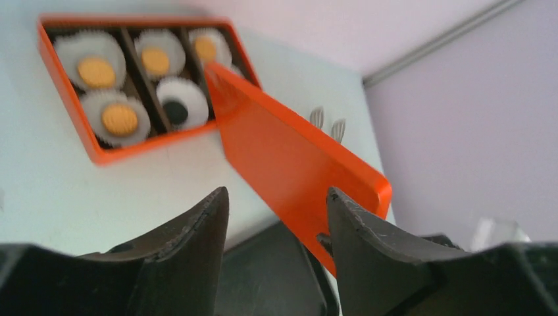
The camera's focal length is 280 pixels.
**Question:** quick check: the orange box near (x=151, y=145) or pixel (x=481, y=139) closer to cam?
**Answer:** The orange box near (x=151, y=145)

